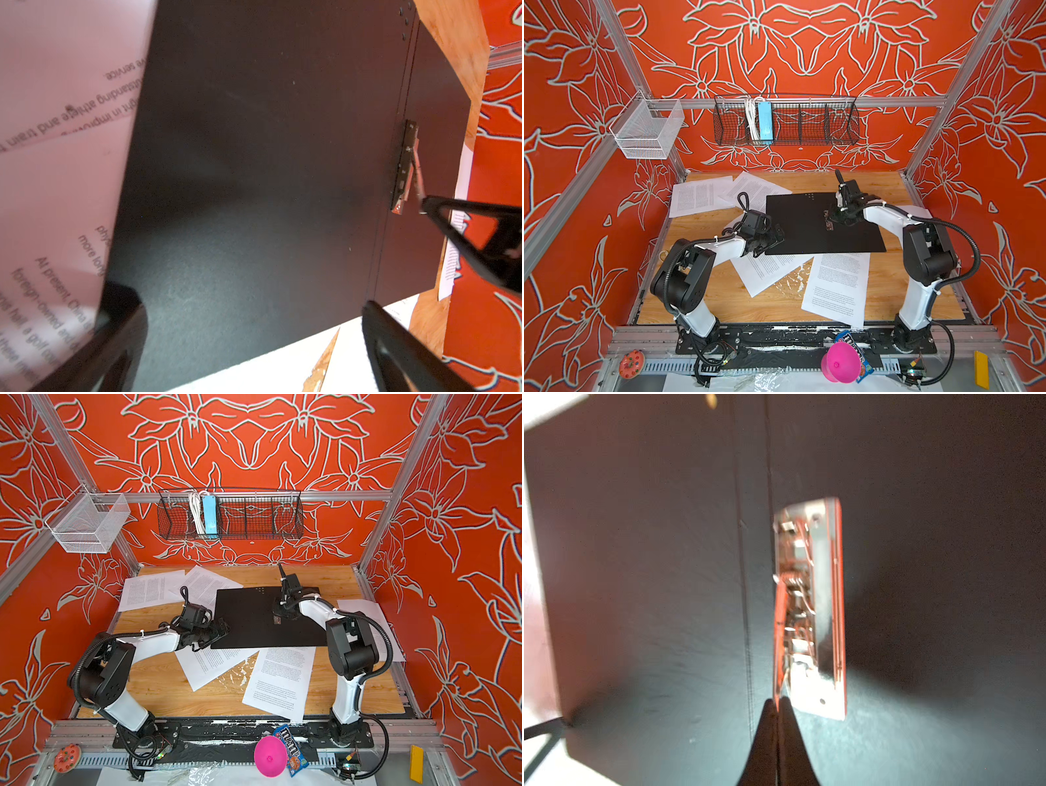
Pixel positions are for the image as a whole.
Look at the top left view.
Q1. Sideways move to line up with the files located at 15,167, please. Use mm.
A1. Left: 75 millimeters

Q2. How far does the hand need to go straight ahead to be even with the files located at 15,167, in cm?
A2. Around 0.5 centimeters

